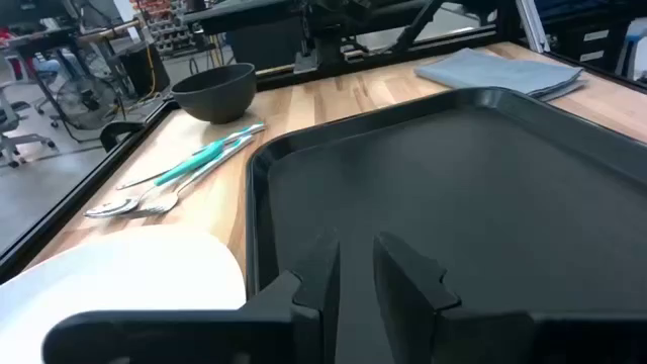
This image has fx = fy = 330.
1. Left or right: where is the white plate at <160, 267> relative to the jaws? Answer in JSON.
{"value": "left"}
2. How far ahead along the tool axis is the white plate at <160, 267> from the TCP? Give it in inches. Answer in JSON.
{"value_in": 6.8}
